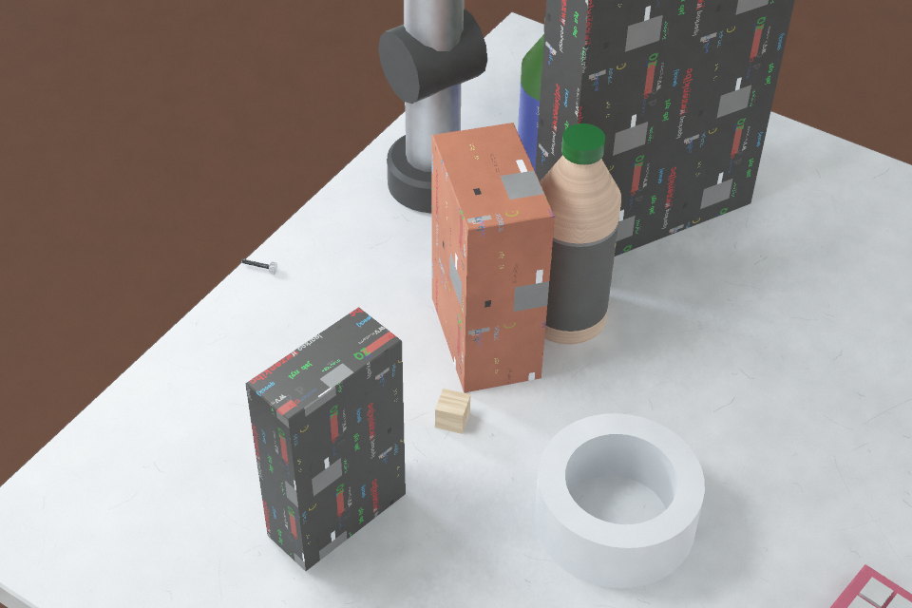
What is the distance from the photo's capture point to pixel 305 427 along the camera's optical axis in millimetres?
877

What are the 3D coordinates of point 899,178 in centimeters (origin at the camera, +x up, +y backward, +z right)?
(11.0, -126.3, 38.8)

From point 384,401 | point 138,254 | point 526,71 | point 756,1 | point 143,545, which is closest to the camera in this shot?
point 384,401

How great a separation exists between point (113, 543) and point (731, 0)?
58.6cm

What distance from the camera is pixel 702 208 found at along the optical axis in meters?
1.206

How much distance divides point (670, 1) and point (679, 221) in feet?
0.775

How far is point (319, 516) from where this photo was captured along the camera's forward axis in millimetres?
949

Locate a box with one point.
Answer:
(330, 436)

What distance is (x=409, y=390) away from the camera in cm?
108.8

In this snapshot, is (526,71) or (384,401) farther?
(526,71)

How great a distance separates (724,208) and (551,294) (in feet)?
0.714

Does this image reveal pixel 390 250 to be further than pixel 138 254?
No

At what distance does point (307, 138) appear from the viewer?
2657mm

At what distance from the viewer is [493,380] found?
108.5 centimetres

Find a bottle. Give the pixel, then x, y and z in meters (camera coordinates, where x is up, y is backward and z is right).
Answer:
(580, 237), at (0.048, -1.039, 0.090)

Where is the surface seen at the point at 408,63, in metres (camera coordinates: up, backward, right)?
(0.187, -1.118, -0.037)

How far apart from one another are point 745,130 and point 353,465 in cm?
44.6

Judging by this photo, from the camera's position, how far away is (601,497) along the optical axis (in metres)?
1.022

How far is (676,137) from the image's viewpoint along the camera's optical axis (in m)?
1.126
